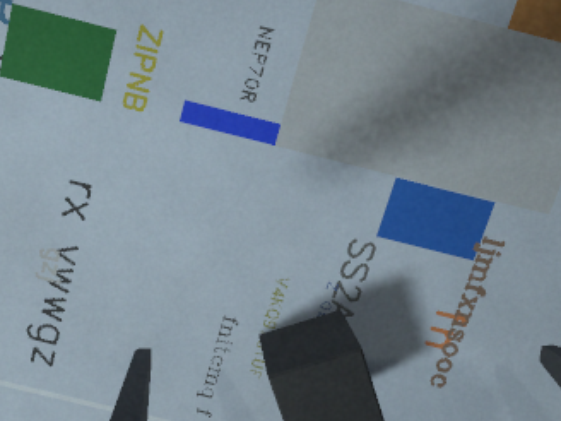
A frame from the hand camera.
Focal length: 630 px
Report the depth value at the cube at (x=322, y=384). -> 18.3 cm
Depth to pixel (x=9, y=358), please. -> 19.8 cm
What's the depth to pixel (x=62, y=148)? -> 18.3 cm
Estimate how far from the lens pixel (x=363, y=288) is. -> 20.7 cm
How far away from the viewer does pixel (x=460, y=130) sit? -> 19.8 cm
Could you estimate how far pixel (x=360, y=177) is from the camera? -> 19.8 cm
